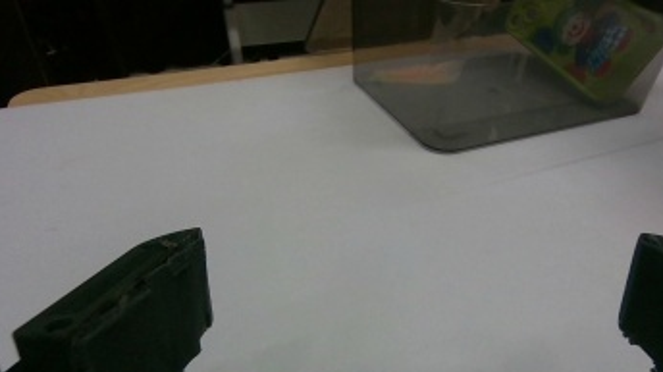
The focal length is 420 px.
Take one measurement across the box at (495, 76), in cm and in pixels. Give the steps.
Physical span: about 25.3 cm
Endpoints: (355, 76), (656, 76)
Apparent span = 656 - 355 = 301 px
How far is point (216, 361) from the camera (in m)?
0.172
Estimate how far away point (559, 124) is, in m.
0.331
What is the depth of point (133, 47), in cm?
149.7
